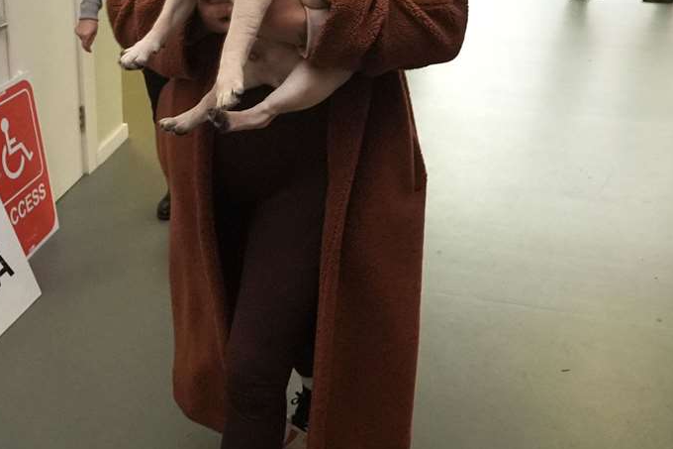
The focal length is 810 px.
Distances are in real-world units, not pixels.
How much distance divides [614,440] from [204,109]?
4.90 feet

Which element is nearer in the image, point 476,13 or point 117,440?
point 117,440

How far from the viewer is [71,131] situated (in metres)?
3.34

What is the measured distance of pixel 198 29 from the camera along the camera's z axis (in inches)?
46.8

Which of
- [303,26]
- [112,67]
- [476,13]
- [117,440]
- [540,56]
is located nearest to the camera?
[303,26]

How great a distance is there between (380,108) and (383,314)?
350 millimetres

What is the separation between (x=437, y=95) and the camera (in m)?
5.03

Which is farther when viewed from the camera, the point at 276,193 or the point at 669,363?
the point at 669,363

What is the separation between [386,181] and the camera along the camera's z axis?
4.34 ft

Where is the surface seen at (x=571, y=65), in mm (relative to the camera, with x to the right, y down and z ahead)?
(1559, -1085, 5684)

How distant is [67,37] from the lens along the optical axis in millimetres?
3216

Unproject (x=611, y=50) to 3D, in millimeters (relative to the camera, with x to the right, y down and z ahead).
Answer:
(1965, -1284, 6152)

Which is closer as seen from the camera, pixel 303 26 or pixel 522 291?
pixel 303 26

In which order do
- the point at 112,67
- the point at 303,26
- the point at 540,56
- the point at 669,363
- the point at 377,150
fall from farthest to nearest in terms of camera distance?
the point at 540,56 → the point at 112,67 → the point at 669,363 → the point at 377,150 → the point at 303,26

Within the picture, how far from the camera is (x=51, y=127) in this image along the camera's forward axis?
315 centimetres

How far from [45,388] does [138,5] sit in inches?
50.1

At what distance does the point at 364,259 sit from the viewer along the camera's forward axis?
1344 millimetres

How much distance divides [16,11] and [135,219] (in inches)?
35.3

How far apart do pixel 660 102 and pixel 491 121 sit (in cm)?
109

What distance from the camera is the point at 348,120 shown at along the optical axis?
1254 millimetres

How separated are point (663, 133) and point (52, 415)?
3.53 metres

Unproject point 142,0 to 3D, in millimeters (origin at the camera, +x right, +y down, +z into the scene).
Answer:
(-303, -347, 1211)

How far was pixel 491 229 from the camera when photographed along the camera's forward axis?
10.6 feet
